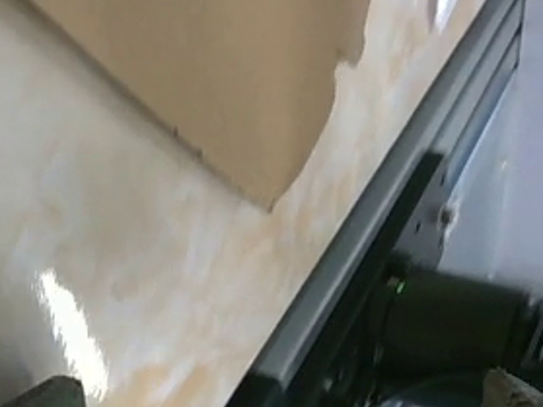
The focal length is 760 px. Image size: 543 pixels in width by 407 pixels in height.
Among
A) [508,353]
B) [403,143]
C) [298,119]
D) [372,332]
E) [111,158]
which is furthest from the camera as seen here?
[403,143]

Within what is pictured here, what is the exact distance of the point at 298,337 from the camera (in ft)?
0.908

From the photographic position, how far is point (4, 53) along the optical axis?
0.129m

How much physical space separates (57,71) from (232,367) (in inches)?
4.76

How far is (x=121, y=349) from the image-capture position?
0.575ft

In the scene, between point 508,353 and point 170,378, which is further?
point 508,353

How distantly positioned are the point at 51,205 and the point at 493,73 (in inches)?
16.41

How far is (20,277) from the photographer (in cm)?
14.0

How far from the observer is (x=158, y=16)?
16.7cm

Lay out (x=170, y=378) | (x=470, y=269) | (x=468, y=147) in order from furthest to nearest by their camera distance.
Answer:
(x=470, y=269), (x=468, y=147), (x=170, y=378)

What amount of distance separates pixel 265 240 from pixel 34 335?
0.103 meters

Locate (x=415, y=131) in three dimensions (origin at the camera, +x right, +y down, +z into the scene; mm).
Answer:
(71, -34, 379)

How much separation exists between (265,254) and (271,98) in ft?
0.163

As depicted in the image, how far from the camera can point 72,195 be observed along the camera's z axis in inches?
5.92

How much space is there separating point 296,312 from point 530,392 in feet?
0.526

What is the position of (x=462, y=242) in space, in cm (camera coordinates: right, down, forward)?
(13.1, 2.8, 52.3)

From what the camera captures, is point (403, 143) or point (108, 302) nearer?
point (108, 302)

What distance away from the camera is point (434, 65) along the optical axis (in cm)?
38.0

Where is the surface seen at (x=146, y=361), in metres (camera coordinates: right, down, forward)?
(-0.031, 0.039, 0.186)

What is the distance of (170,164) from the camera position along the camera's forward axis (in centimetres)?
18.1

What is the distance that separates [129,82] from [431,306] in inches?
7.57

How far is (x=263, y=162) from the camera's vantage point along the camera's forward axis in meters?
0.223
